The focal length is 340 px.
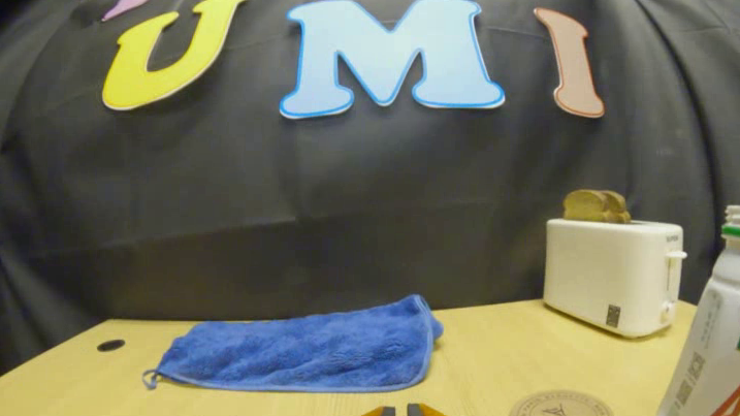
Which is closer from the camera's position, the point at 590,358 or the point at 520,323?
the point at 590,358

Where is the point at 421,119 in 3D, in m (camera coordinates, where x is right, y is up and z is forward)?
(0.089, 0.186, 0.585)

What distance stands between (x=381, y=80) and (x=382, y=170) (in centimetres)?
20.1

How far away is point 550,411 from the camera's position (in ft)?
0.702

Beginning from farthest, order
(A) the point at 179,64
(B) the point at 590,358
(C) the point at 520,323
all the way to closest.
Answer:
(A) the point at 179,64, (C) the point at 520,323, (B) the point at 590,358

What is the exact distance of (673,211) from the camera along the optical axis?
537 mm

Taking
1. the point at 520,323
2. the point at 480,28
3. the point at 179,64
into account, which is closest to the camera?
the point at 520,323

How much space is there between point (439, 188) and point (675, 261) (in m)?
0.420

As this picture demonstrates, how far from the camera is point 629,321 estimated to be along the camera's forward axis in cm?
33.6

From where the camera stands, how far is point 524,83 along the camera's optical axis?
59.6 cm

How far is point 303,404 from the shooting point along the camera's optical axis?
288mm

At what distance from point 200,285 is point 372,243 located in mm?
352

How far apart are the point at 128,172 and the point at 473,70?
0.731 metres

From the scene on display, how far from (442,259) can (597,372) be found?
35.6 cm

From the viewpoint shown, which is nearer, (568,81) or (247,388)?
(247,388)

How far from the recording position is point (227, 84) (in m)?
0.583

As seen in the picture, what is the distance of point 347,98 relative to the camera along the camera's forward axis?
1.918 ft

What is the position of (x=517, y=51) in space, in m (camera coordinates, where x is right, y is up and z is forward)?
(0.300, 0.407, 0.600)

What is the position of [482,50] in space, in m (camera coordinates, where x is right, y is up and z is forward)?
(0.217, 0.386, 0.595)

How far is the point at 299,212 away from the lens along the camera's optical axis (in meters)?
0.582

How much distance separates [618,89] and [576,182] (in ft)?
1.171

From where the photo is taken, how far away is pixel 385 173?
584 mm

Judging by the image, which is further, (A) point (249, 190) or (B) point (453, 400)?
(A) point (249, 190)
